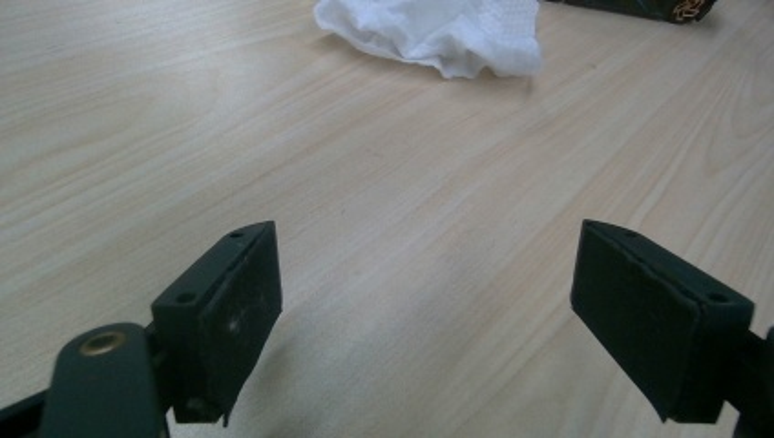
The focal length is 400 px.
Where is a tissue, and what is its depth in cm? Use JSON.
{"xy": [439, 31], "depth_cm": 19.1}
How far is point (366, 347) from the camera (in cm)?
11.4
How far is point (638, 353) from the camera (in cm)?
7.6
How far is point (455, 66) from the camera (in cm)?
19.3
